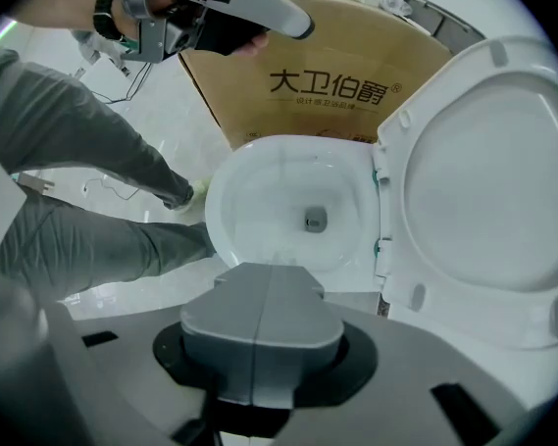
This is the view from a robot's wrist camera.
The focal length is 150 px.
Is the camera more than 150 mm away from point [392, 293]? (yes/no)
Yes
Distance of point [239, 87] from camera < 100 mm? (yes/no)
No
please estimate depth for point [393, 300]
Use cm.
20.6 cm
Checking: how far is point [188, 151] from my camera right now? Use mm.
771 mm
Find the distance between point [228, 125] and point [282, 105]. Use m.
0.234 m
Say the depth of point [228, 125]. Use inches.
20.1 in
